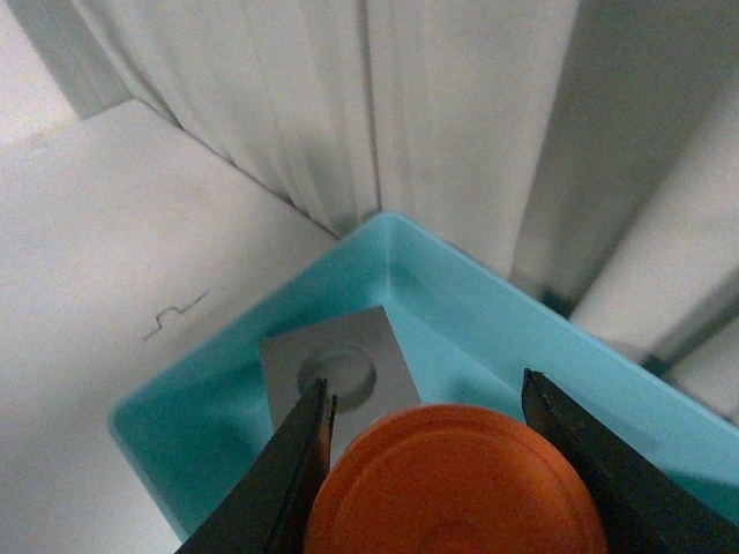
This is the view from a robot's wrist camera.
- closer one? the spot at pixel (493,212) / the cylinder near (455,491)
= cylinder near (455,491)
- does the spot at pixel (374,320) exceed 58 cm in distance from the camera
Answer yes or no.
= no
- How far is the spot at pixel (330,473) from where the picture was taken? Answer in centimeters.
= 7.1
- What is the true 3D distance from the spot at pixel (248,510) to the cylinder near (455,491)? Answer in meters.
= 0.030
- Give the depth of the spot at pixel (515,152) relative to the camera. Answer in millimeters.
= 229
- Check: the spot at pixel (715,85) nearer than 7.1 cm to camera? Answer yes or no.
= no
